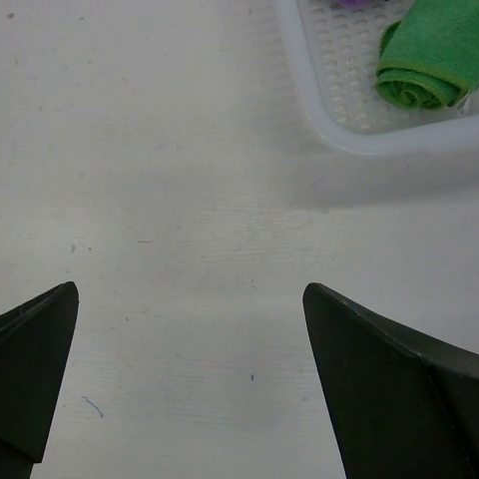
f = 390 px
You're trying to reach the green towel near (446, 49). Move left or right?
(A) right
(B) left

A

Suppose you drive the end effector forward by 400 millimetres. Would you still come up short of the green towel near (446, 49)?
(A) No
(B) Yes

A

